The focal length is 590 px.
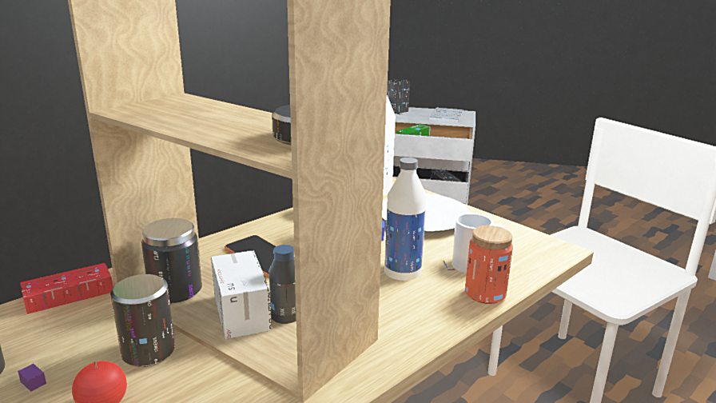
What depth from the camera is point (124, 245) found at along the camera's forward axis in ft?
3.146

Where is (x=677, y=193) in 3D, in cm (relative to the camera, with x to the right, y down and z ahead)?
(95.2, -2.3, 175.1)

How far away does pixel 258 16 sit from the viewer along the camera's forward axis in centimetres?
152.1

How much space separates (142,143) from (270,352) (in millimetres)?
391

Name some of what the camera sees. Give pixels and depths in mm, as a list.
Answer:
- bottle [405, 224]: 1003 mm
- jar [489, 264]: 946 mm
- box [240, 294]: 845 mm

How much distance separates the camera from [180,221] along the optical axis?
963mm

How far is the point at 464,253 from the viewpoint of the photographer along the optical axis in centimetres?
106.1

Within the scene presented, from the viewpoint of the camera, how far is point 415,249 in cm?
102.7

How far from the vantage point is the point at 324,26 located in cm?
61.2

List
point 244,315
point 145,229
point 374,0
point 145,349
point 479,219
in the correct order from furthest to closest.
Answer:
point 479,219, point 145,229, point 244,315, point 145,349, point 374,0

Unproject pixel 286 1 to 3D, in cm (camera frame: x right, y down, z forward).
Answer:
(-19.1, -53.2, 156.7)

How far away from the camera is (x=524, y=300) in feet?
3.294

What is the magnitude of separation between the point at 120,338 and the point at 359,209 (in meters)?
0.377

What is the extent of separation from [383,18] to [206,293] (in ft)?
1.791

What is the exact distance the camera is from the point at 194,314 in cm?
92.2

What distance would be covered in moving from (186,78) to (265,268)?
0.615m

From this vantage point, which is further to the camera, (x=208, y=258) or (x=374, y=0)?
(x=208, y=258)

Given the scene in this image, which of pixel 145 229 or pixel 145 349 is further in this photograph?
pixel 145 229
